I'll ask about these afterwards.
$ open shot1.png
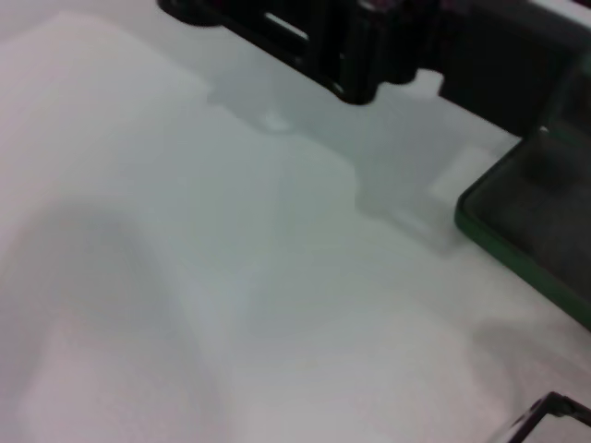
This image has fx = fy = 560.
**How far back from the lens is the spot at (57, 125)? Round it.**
13 inches.

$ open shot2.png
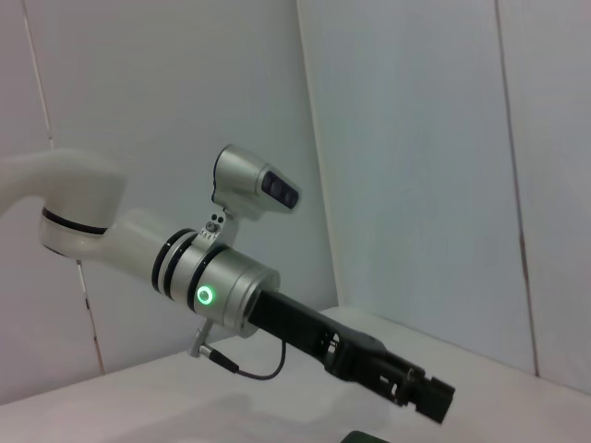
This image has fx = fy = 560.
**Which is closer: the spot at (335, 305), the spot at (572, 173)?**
The spot at (572, 173).

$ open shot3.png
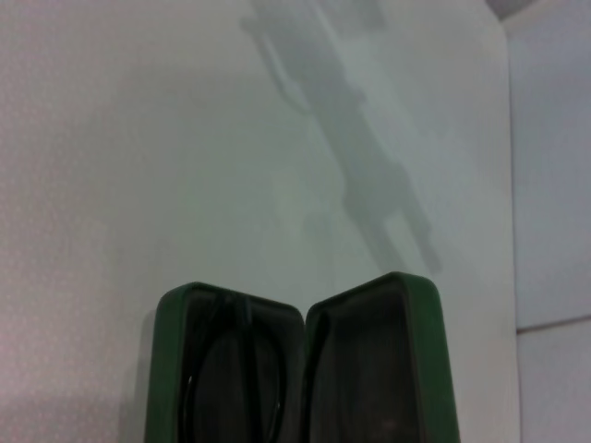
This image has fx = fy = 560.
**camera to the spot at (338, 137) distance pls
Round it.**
15 inches.

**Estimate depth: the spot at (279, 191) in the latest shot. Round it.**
13 inches.

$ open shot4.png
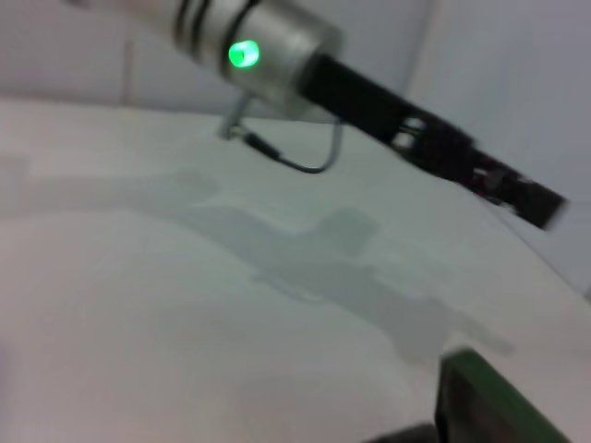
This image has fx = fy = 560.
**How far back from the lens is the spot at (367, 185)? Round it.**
24 inches.

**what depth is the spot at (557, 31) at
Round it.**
20 inches.

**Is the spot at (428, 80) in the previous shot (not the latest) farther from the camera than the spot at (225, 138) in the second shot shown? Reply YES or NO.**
NO.

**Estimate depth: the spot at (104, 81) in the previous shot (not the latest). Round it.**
10 inches.

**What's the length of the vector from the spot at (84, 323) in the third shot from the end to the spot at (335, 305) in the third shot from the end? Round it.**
14 inches.

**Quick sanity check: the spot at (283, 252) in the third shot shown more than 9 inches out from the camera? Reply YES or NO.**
YES.

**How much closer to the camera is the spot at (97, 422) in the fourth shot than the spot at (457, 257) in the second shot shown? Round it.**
13 inches.

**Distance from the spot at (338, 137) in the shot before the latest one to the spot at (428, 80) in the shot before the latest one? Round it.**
6 inches.

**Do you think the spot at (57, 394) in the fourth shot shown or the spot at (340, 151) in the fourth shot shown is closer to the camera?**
The spot at (57, 394) in the fourth shot shown.

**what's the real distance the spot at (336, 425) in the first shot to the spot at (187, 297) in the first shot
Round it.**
4 inches.

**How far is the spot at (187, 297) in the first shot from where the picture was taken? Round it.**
11 inches.

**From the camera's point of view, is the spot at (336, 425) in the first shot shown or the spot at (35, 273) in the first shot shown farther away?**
The spot at (35, 273) in the first shot shown.

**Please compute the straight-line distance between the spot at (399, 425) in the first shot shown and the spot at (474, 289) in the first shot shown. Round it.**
3 inches.

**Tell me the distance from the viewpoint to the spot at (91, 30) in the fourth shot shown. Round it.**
24 inches.

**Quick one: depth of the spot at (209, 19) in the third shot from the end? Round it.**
30 inches.

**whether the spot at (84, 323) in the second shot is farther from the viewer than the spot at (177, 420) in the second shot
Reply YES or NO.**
YES.

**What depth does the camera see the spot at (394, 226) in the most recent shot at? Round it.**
22 inches.

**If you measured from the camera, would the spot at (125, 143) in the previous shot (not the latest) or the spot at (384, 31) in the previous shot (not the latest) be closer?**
The spot at (125, 143) in the previous shot (not the latest).

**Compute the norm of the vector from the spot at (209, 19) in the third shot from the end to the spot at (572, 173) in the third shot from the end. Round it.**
20 inches.

